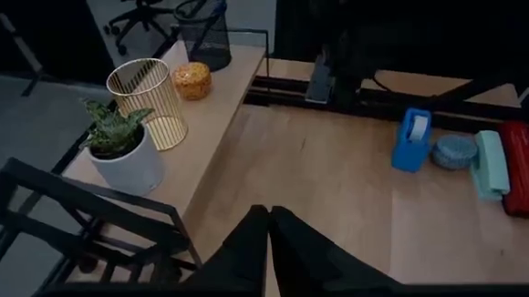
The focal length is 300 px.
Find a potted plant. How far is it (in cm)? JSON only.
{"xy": [120, 148], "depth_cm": 32.7}
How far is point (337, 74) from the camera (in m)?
0.605
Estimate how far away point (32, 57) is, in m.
2.114
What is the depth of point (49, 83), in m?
2.202
